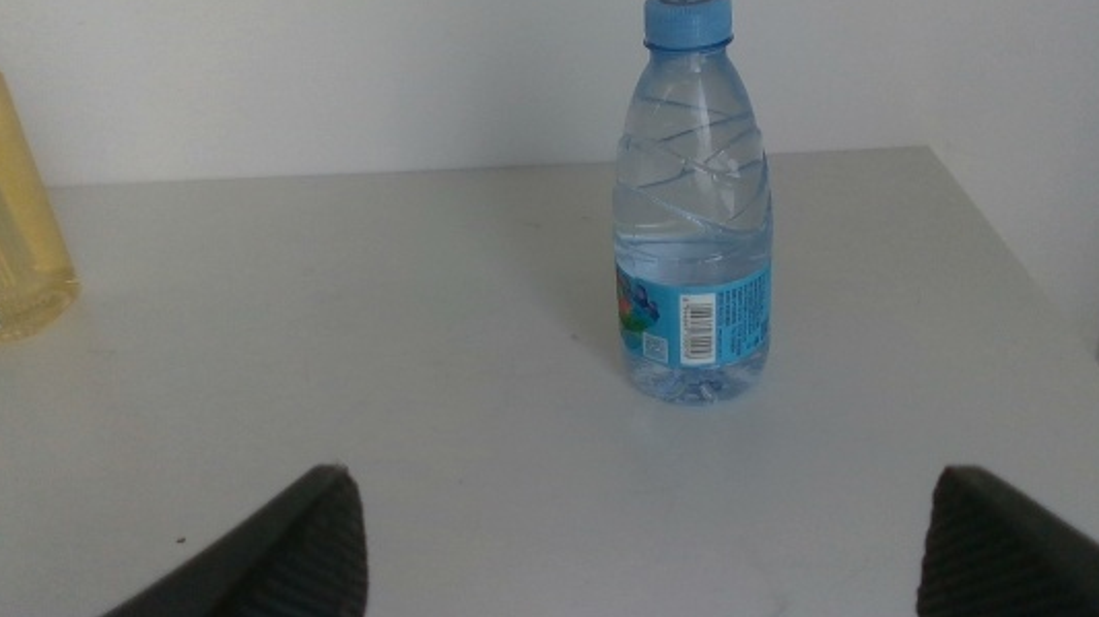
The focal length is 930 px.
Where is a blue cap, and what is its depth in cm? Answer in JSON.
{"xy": [689, 23], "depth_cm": 32.2}
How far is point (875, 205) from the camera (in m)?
0.564
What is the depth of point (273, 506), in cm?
10.2
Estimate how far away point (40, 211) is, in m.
0.487
